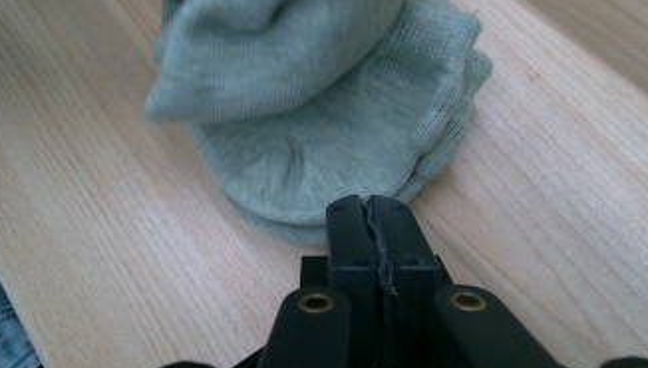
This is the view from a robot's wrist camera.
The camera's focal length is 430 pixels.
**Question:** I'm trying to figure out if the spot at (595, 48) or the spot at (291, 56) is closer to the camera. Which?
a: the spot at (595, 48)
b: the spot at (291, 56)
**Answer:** b: the spot at (291, 56)

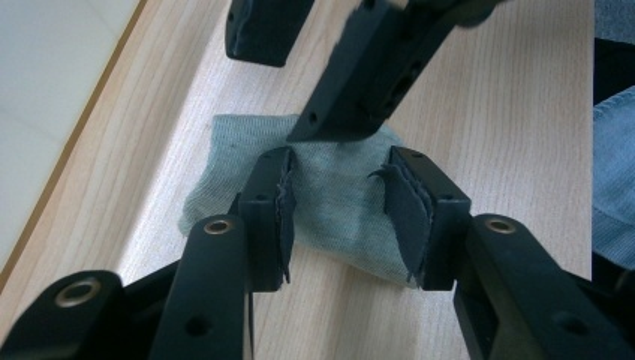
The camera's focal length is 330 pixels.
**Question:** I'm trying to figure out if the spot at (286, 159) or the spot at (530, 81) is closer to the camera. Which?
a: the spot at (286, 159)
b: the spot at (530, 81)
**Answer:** a: the spot at (286, 159)

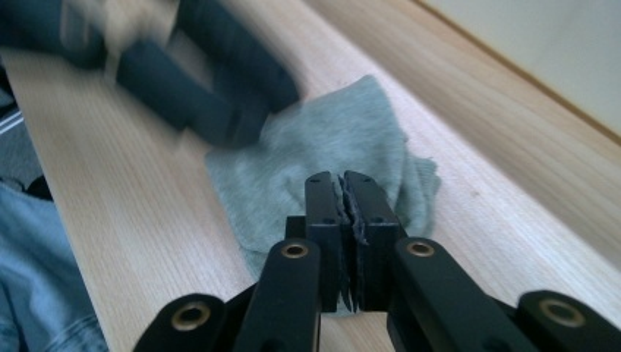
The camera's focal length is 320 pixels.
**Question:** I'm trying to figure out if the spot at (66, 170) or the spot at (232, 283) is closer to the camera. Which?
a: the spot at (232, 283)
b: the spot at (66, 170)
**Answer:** a: the spot at (232, 283)

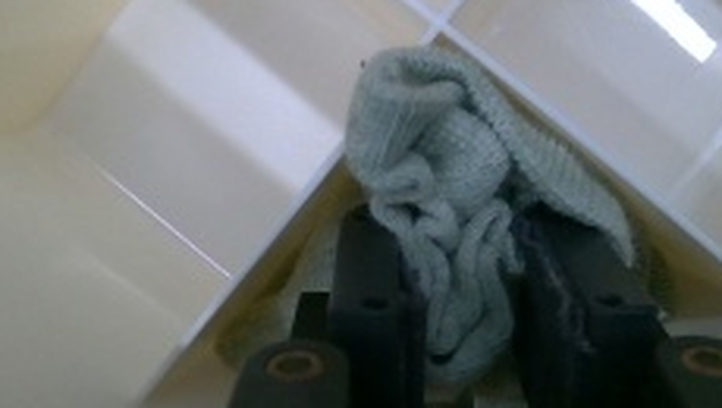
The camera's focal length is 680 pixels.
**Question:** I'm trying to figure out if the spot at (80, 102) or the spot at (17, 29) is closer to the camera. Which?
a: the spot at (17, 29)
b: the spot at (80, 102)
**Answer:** a: the spot at (17, 29)

